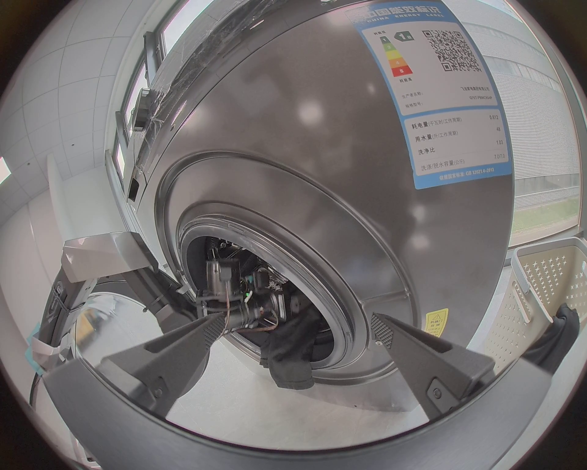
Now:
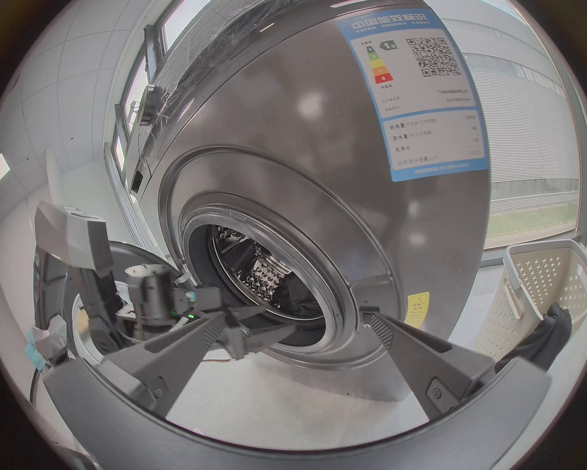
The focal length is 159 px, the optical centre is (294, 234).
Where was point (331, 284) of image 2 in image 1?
[340, 299]
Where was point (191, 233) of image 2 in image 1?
[188, 244]
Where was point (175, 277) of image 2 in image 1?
[174, 289]
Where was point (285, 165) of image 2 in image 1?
[287, 169]
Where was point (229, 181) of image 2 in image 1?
[226, 189]
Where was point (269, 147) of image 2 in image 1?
[269, 150]
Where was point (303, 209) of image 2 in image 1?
[308, 218]
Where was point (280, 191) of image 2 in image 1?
[282, 199]
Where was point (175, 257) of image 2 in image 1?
[173, 268]
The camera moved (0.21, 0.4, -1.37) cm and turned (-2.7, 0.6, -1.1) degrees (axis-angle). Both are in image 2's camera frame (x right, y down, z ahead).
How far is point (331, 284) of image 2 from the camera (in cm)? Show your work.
Same point in image 1: (340, 299)
Lens distortion: small
Corrected for the turn = (340, 299) rotated by (2.7, -0.6, 1.1) degrees = (336, 291)
Shift in y = 291 - 284 = 7 px, too small to triangulate
Depth ≈ 15.9 cm
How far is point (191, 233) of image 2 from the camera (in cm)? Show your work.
Same point in image 1: (188, 244)
Lens distortion: too large to triangulate
Depth ≈ 22.9 cm
